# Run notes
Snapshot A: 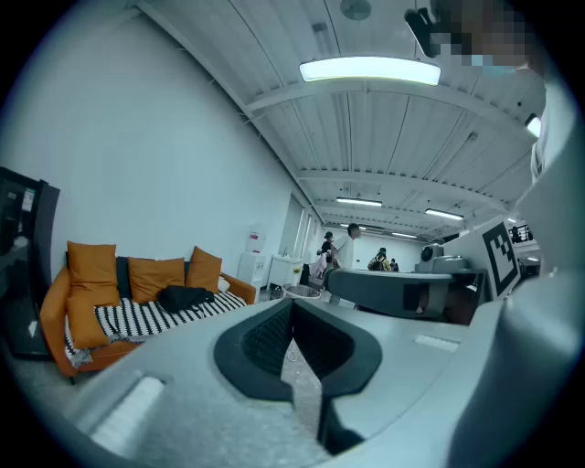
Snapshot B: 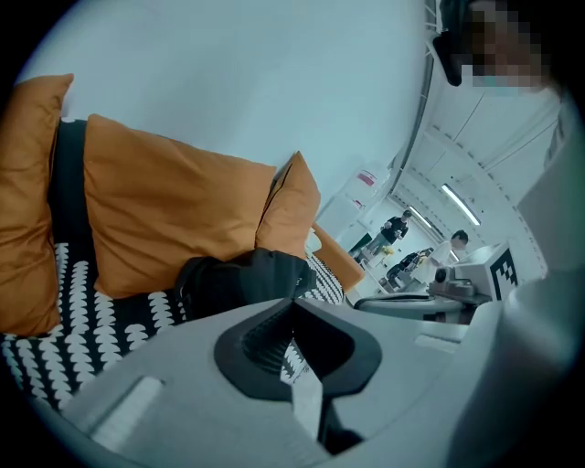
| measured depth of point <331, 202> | 1.32 meters |
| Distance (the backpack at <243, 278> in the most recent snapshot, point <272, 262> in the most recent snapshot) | 0.17 meters |
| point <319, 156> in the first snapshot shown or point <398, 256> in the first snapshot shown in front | Point <319, 156> in the first snapshot shown |
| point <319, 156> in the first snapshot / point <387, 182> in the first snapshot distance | 1.48 meters |
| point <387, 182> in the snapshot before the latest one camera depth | 2.36 meters |
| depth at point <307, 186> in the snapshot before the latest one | 3.80 meters |
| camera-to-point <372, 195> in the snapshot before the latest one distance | 3.39 meters |
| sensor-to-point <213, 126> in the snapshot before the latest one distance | 1.27 meters |
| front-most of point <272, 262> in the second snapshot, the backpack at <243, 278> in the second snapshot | The backpack at <243, 278> in the second snapshot |
